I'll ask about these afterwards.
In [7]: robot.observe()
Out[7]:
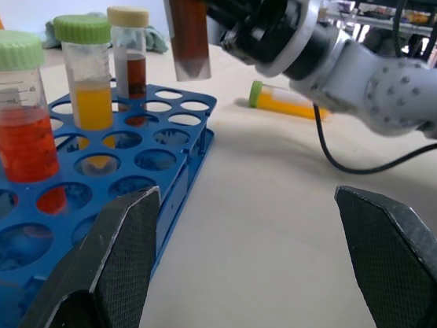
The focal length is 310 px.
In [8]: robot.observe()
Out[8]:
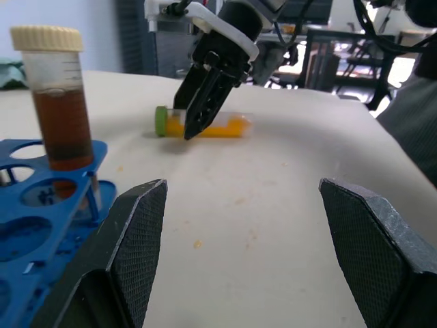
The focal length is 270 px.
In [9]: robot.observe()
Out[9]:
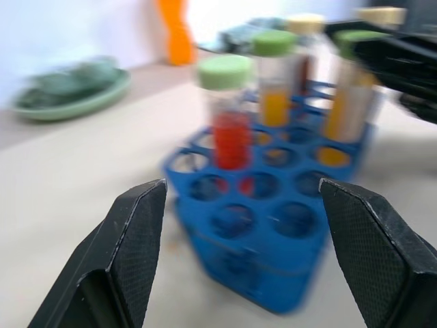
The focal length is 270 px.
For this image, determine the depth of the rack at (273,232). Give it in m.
0.148

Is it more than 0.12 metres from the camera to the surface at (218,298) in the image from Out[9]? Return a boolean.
true

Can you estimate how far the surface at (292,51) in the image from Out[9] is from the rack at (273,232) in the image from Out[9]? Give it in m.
0.140

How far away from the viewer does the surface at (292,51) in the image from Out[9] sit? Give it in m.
0.204

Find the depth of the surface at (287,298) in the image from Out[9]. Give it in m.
0.158

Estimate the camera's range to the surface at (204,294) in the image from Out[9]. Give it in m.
0.168

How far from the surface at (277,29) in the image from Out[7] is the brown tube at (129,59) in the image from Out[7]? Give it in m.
0.129

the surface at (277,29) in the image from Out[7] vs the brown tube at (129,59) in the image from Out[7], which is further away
brown tube at (129,59) in the image from Out[7]

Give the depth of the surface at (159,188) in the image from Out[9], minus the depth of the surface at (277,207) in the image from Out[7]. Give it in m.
-0.154

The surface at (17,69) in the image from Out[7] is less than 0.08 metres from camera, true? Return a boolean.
false

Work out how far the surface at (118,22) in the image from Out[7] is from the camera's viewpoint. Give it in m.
0.251

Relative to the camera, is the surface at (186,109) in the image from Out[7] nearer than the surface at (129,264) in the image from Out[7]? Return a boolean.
false

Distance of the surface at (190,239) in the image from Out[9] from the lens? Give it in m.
0.201

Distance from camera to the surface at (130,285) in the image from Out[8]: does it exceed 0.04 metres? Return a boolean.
true

